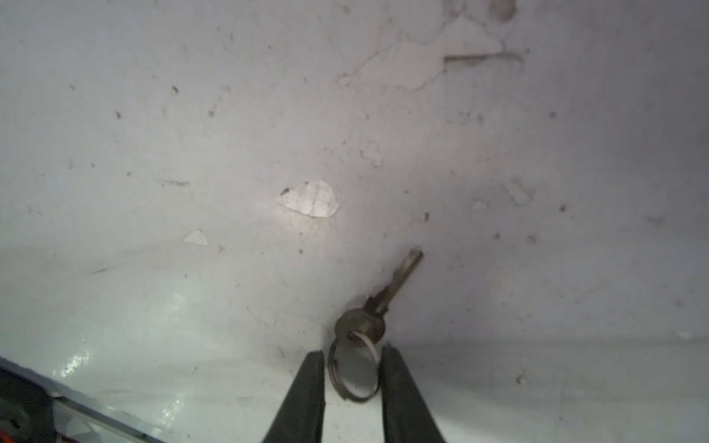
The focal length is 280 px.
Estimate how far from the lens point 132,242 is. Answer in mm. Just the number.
105

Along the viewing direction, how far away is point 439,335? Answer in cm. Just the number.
9.3

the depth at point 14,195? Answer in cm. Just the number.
11.0

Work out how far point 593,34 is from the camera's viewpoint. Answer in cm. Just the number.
6.1

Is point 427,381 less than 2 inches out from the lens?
No.

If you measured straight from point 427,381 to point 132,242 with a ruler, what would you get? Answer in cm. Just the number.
11.6

